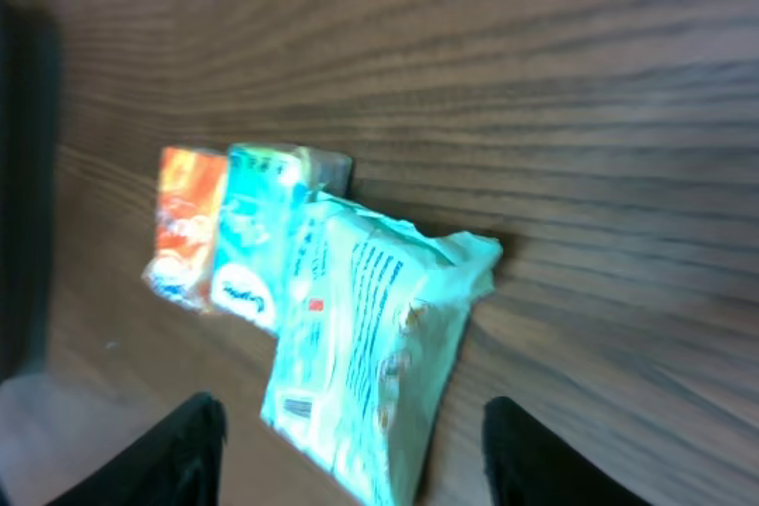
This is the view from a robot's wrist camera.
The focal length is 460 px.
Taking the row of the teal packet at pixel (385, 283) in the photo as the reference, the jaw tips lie below it.
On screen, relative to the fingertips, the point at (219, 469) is lower.
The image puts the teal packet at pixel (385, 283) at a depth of 132 millimetres.
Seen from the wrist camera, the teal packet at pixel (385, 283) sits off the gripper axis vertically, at 8 millimetres up.
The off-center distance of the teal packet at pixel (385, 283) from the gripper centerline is 6 millimetres right.
